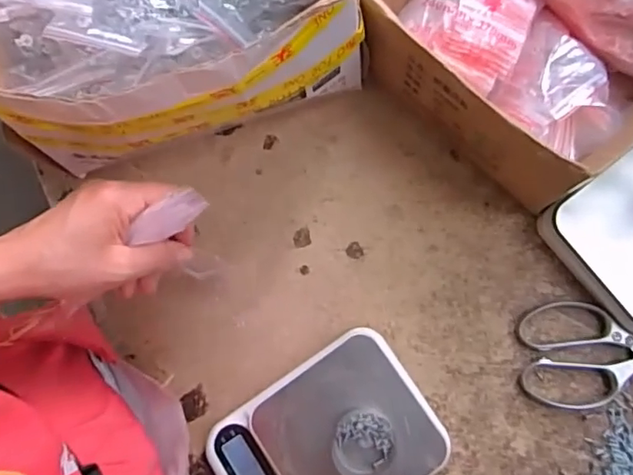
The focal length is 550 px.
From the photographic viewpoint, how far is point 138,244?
15.63 inches

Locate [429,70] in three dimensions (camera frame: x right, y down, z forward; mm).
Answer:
(97, -144, 466)

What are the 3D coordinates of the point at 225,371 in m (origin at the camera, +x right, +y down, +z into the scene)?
(-0.088, 0.129, 0.548)

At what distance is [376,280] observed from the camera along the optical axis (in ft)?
1.807

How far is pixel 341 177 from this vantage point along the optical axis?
1.876ft

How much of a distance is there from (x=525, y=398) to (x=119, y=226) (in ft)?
1.294

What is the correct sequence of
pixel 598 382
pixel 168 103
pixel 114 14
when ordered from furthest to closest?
1. pixel 598 382
2. pixel 114 14
3. pixel 168 103

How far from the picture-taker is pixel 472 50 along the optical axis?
20.22 inches

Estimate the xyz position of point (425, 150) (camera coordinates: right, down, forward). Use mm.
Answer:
(113, -91, 566)

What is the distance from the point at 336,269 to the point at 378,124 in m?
0.157

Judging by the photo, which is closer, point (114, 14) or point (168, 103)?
point (168, 103)

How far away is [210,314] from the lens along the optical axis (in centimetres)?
55.5

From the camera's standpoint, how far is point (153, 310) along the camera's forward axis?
55.4 centimetres

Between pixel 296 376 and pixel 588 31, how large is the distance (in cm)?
42.8

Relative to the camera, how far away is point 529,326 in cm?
53.2

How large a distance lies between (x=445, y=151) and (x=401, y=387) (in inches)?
9.47

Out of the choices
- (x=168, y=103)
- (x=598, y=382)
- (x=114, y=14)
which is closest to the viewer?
(x=168, y=103)

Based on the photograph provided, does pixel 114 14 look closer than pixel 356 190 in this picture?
Yes

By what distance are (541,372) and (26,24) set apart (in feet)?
1.874

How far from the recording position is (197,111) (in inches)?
16.67

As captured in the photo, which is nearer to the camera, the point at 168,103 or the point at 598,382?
the point at 168,103

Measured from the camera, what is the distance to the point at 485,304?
1.770 feet

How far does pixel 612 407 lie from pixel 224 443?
0.362m
